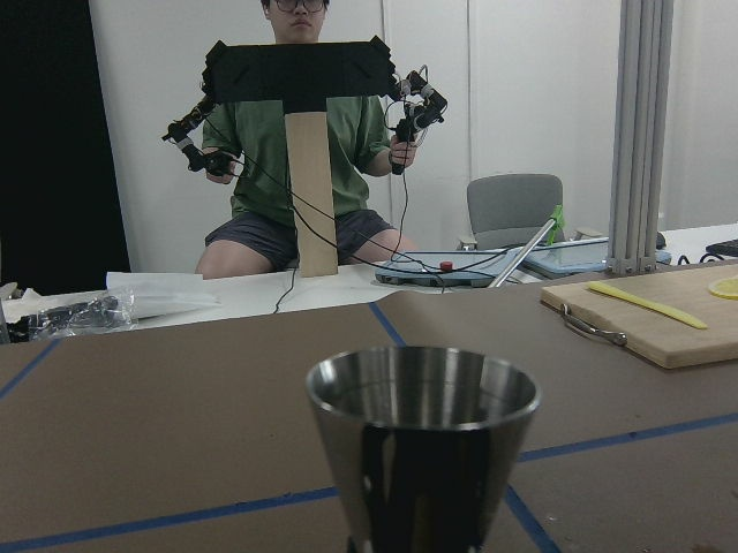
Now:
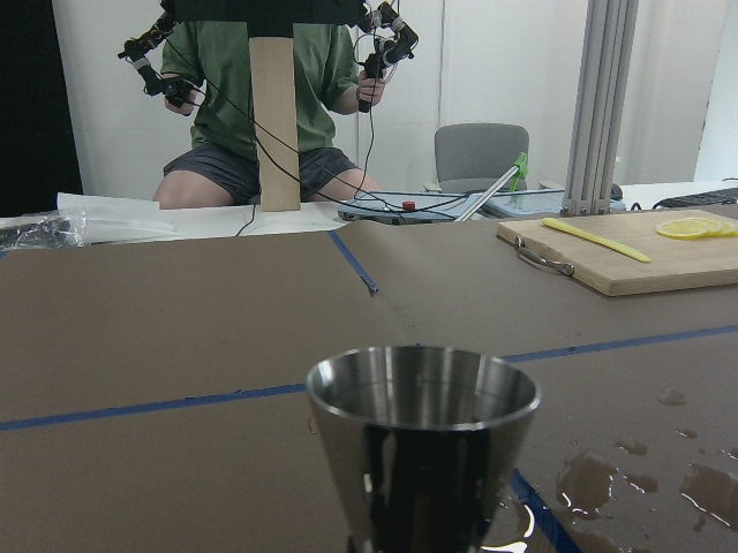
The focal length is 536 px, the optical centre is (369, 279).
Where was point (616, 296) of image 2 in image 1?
[675, 369]
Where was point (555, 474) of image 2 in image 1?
out of view
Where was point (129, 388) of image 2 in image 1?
[179, 492]
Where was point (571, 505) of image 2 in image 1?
out of view
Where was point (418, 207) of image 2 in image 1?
[455, 268]
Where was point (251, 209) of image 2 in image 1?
[290, 275]
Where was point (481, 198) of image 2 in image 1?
[519, 255]
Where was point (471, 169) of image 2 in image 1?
[505, 221]
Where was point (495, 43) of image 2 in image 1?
[521, 96]
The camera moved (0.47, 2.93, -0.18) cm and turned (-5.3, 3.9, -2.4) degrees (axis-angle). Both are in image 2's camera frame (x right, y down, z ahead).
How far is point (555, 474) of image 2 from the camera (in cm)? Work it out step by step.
Match in image 1: out of view, so can't triangulate
Estimated depth ≈ 28.1 cm
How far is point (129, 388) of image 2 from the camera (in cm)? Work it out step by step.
Match in image 1: (179, 492)
Lens distortion: small
Without the rotation = (179, 492) rotated by (5.3, -3.9, 2.4) degrees = (136, 433)
Parallax in y = 433 - 388 = 45 px
Pixels from centre = 433 - 279 = 154 px
Depth = (focal length × move down - pixels from centre × move ahead) / parallax = (536 × 2.93 - 154 × (-0.18)) / 45 = (1570.48 - (-27.72)) / 45 = 1598.2 / 45 = 35.5 cm
